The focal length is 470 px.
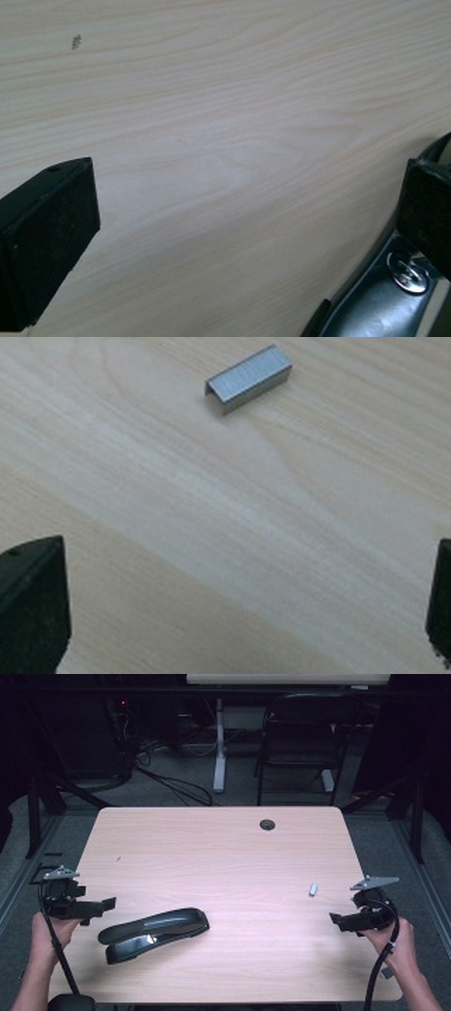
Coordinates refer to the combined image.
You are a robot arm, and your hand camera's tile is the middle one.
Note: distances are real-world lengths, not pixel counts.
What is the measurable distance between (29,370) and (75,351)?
0.021 meters

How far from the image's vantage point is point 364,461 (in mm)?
190

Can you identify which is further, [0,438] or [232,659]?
[0,438]

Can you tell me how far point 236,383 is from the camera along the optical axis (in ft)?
0.617

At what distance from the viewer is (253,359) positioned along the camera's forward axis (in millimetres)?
193

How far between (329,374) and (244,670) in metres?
0.127

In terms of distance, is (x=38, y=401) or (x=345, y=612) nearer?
(x=345, y=612)

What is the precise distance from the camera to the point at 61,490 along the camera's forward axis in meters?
0.177

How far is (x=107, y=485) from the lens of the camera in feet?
0.587

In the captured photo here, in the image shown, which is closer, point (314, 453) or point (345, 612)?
point (345, 612)

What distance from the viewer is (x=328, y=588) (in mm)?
170

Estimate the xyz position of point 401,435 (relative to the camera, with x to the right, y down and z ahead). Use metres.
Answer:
(0.071, -0.028, 0.196)

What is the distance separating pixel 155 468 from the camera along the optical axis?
183mm

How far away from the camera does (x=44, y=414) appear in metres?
0.189

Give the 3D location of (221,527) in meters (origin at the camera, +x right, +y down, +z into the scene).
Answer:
(-0.002, 0.008, 0.176)

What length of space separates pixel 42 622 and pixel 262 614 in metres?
0.096

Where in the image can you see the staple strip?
[247,379]
